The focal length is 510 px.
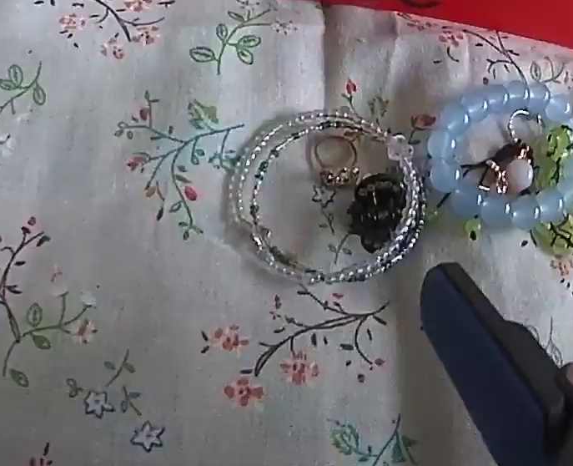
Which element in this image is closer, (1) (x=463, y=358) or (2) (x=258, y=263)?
(1) (x=463, y=358)

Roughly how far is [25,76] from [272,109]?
0.097 meters

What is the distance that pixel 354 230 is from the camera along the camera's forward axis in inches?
6.84

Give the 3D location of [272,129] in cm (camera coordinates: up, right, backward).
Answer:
(3.7, -0.5, -18.2)

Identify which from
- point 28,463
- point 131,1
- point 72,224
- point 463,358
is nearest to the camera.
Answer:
point 463,358

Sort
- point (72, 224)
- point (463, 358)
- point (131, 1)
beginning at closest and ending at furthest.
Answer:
point (463, 358), point (72, 224), point (131, 1)

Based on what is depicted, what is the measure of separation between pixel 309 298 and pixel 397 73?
0.303 ft

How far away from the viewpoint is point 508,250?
0.554 feet

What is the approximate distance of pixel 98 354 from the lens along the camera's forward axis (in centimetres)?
15.0

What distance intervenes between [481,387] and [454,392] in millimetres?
77

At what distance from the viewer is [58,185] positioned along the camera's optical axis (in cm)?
16.7

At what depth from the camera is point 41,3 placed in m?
0.176

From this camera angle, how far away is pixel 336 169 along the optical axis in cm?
18.1

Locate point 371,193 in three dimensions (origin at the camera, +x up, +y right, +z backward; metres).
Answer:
(0.012, 0.028, -0.165)

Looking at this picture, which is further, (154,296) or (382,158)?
(382,158)

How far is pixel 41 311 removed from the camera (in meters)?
0.152

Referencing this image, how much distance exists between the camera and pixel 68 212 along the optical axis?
0.540 feet

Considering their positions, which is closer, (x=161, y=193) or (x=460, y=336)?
(x=460, y=336)

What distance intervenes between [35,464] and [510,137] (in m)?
0.199

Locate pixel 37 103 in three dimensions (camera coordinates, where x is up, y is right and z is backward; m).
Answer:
(0.047, -0.094, -0.173)

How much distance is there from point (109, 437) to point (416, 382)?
96 millimetres

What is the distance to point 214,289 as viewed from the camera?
0.162m

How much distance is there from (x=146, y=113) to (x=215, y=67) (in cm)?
3.2
